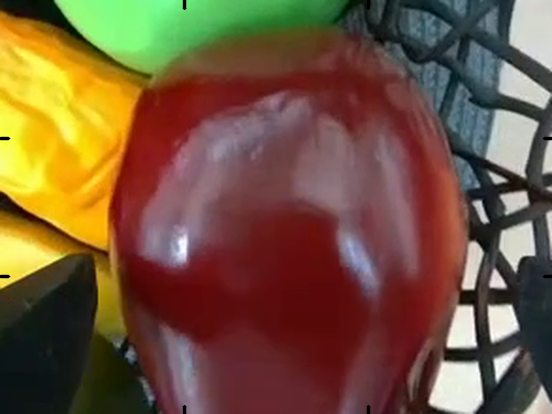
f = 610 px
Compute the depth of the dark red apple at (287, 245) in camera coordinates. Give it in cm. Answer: 10.1cm.
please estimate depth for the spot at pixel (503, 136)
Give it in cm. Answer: 21.7cm.
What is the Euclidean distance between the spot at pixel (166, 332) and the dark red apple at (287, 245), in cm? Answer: 2.8cm.
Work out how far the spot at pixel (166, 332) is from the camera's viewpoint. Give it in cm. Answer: 10.9cm.
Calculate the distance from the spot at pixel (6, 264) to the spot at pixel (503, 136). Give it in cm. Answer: 16.8cm.
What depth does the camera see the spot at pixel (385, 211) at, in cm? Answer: 10.4cm.
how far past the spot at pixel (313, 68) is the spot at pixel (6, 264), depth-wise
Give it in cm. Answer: 5.8cm.
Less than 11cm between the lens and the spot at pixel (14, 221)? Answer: No.
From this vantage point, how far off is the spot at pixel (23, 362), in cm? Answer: 7.9cm.
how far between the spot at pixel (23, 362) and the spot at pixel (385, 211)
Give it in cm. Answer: 6.0cm.
